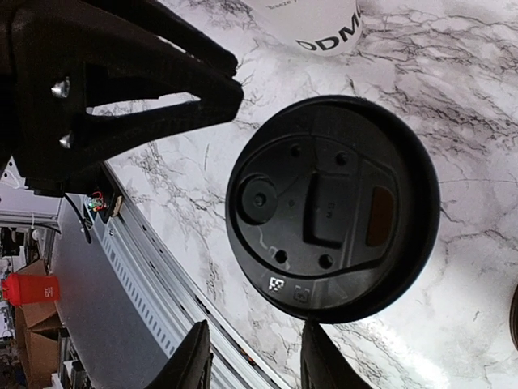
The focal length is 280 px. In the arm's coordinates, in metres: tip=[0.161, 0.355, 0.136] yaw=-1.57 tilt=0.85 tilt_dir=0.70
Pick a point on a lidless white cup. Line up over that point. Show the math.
Lidless white cup: pixel (322, 27)
Spot straight below the gripper: (353, 281)
Gap right in the picture ≈ 0.010 m (measured parallel to the ground, though from here the point appears left of the landing spot)
Gap up in the picture ≈ 0.184 m
Picture right, in the arm's axes = (cos(yaw), sin(yaw)) = (cos(-1.57), sin(-1.57)) = (0.001, -1.000)
Picture up, in the arm's axes = (-sin(yaw), cos(yaw)) = (1.000, 0.001)
Move = gap right · picture right + gap up · picture up = 0.010 · (0.001, -1.000) + 0.184 · (1.000, 0.001) = (0.184, -0.010) m
New position = tip + move = (0.161, 0.355) + (0.184, -0.010) = (0.345, 0.345) m
Length of the move = √(0.184² + (-0.010)²) = 0.184 m
Lined up already (within 0.02 m)? 0.184 ≥ 0.02, so no
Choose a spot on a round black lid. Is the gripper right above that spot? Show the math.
Round black lid: pixel (333, 208)
Spot straight below the gripper: (353, 281)
Gap right in the picture ≈ 0.028 m (measured parallel to the ground, though from here the point appears left of the landing spot)
Gap up in the picture ≈ 0.045 m
Picture right, in the arm's axes = (cos(yaw), sin(yaw)) = (cos(-1.57), sin(-1.57)) = (0.001, -1.000)
Picture up, in the arm's axes = (-sin(yaw), cos(yaw)) = (1.000, 0.001)
Move = gap right · picture right + gap up · picture up = 0.028 · (0.001, -1.000) + 0.045 · (1.000, 0.001) = (0.045, -0.028) m
New position = tip + move = (0.161, 0.355) + (0.045, -0.028) = (0.206, 0.327) m
Length of the move = √(0.045² + (-0.028)²) = 0.053 m
Lined up (within 0.02 m)? 0.053 ≥ 0.02, so no
